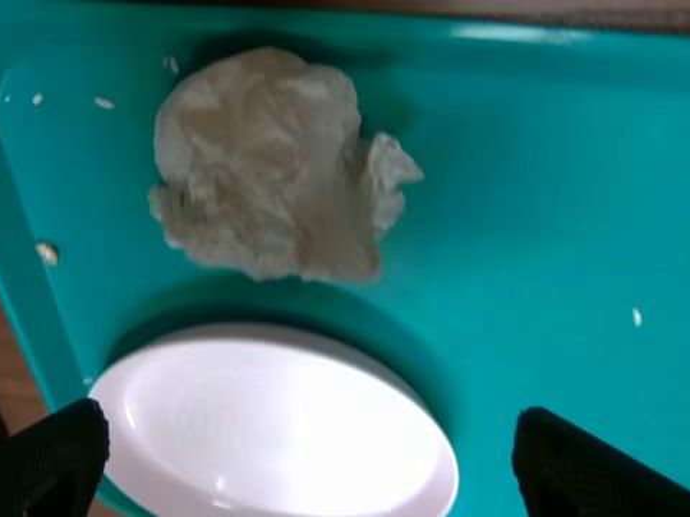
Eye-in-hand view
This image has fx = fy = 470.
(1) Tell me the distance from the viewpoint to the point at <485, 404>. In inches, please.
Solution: Approximately 8.7 inches.
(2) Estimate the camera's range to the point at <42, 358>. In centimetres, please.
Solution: Approximately 21.0 centimetres.
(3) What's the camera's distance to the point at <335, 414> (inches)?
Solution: Approximately 9.0 inches.
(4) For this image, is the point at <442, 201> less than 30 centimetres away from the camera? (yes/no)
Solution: Yes.
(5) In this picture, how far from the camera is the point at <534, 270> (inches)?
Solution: Approximately 7.0 inches.
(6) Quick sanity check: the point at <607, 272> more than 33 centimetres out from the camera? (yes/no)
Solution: No.
